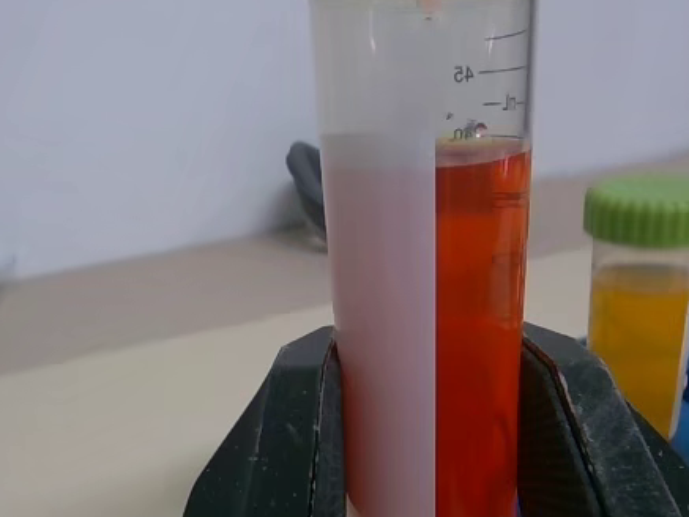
- Say the depth of point (519,27).
[A] 31 cm [B] 7 cm [C] 15 cm
- B
- Need to know if the red test tube at pixel (429,385) is further from the camera than point (655,309).
[A] No [B] Yes
- A
- Any idea how far the red test tube at pixel (429,385) is from point (480,331)? A rough figure will do.
- 1 cm
